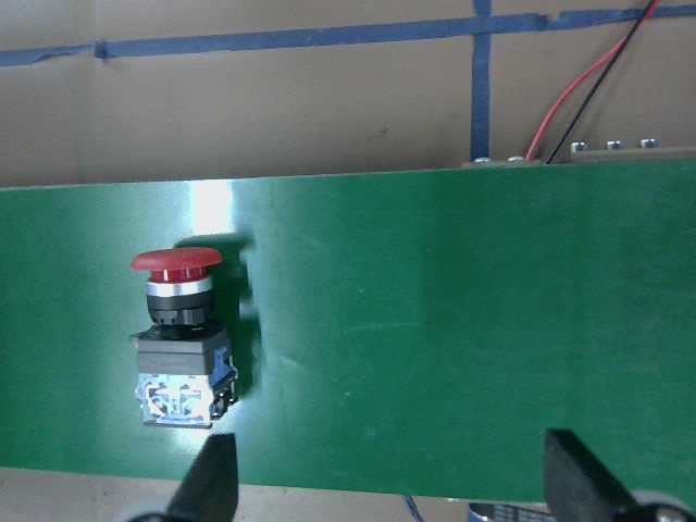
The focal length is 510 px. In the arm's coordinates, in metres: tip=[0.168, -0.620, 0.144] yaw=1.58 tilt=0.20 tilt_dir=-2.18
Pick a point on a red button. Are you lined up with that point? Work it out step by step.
Red button: pixel (172, 265)
Spot straight below the gripper: (402, 385)
Error right in the picture ≈ -0.098 m
Error up in the picture ≈ 0.057 m
Picture right, in the arm's axes = (cos(yaw), sin(yaw)) = (cos(1.58), sin(1.58)) = (-0.009, 1.000)
Picture up, in the arm's axes = (-sin(yaw), cos(yaw)) = (-1.000, -0.009)
Move = error right * picture right + error up * picture up = -0.098 * (-0.009, 1.000) + 0.057 * (-1.000, -0.009) = (-0.056, -0.099) m
Goal = tip + move = (0.168, -0.620) + (-0.056, -0.099) = (0.112, -0.719) m
Length of the move = sqrt((-0.056)^2 + (-0.099)^2) = 0.114 m
Lined up (within 0.02 m)? 0.114 >= 0.02, so no
